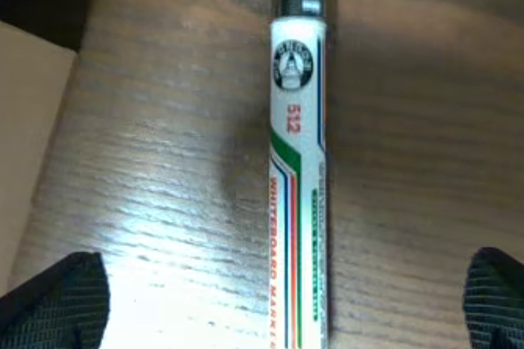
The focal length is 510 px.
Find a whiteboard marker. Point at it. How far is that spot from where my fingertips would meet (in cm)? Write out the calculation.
Where the fingertips would meet: pixel (280, 289), depth: about 9.5 cm
Whiteboard marker: pixel (297, 136), depth: about 13.0 cm
Ahead = object depth - fingertip depth = 13.0 - 9.5 = 3.5 cm
Right of the fingertips: about 0.4 cm
Down from the fingertips: about -2.6 cm
Distance = sqrt(ahead^2 + right^2 + down^2) = sqrt(3.5^2 + 0.4^2 + (-2.6)^2) = 4.4 cm
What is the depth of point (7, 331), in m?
0.064
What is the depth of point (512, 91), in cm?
14.4
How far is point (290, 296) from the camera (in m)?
0.127
